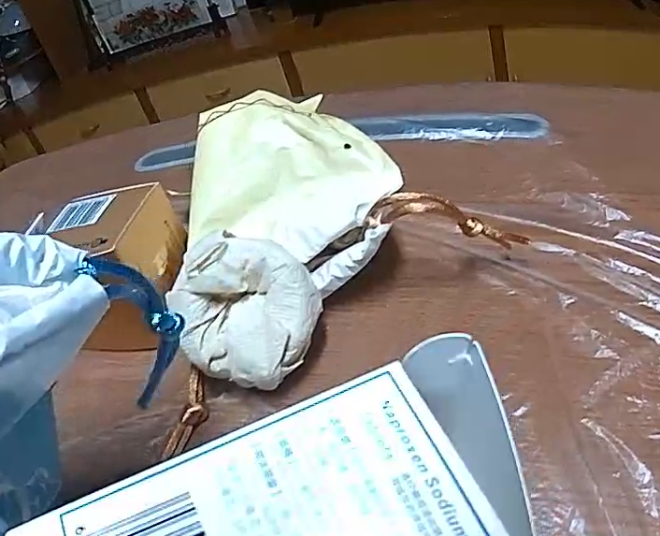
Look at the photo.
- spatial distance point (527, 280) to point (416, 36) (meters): 1.4
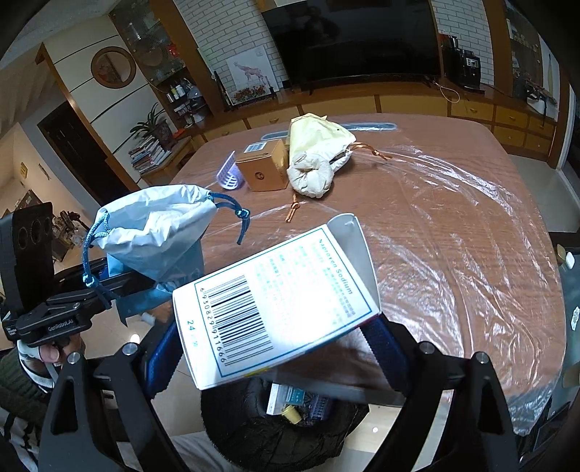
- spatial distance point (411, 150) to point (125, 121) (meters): 2.2
